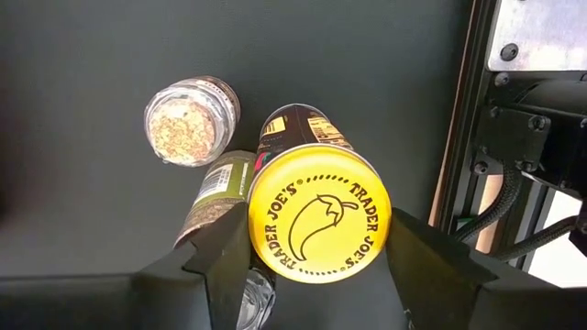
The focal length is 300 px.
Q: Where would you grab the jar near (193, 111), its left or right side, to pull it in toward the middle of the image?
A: right
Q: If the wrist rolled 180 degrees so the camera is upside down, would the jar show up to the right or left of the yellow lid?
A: right
